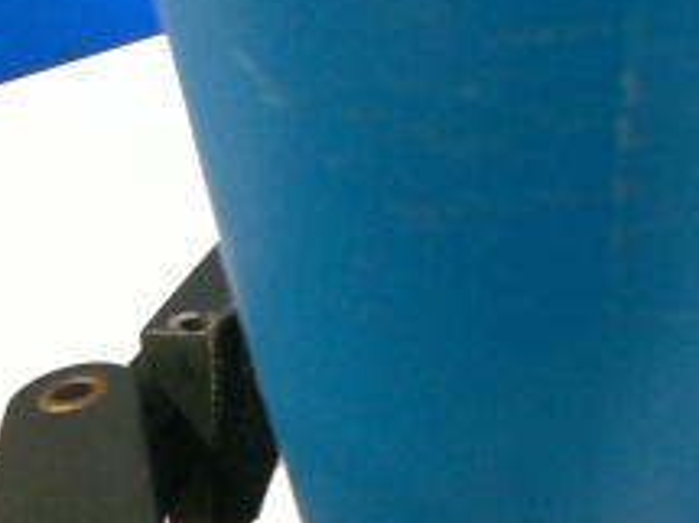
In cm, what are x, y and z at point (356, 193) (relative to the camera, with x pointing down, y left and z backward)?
(-0.4, -0.1, -4.6)

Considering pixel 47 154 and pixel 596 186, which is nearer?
pixel 596 186

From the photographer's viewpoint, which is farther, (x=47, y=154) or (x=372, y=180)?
(x=47, y=154)

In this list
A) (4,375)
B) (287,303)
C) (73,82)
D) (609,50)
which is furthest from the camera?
(73,82)

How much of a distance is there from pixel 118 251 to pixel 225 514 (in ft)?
0.53

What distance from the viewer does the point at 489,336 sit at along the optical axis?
0.153 ft

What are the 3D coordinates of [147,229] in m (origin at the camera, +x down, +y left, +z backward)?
(-0.011, 0.063, -0.239)

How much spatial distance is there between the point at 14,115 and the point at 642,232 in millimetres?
322

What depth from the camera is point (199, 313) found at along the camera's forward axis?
8.1 cm

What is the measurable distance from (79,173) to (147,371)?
0.692ft

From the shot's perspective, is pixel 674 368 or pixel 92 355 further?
pixel 92 355

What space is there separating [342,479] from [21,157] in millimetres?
261

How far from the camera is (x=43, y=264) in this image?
0.760ft

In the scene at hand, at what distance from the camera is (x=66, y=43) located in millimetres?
347

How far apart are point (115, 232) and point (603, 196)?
0.22m

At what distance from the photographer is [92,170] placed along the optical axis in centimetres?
27.1

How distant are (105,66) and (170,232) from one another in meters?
0.15

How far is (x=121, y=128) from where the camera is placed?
296 mm

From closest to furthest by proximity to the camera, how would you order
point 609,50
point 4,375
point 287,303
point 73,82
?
1. point 609,50
2. point 287,303
3. point 4,375
4. point 73,82

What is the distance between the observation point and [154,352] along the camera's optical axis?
0.257 ft

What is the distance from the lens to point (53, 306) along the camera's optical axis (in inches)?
8.49

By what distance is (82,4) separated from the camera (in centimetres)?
34.1

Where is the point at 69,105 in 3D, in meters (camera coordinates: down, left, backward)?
(-0.067, 0.117, -0.317)
